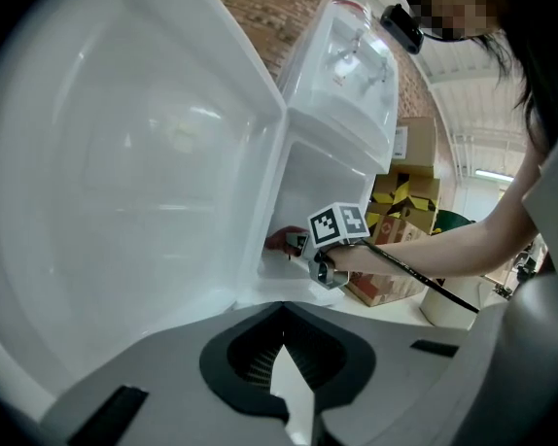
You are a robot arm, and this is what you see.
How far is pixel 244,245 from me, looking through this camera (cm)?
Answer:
22.8
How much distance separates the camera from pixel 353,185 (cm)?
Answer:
37.1
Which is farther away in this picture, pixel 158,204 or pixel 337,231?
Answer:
pixel 337,231
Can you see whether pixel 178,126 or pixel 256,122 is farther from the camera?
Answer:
pixel 256,122
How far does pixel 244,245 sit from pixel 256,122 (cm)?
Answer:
18.3
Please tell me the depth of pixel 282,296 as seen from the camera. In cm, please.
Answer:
30.8
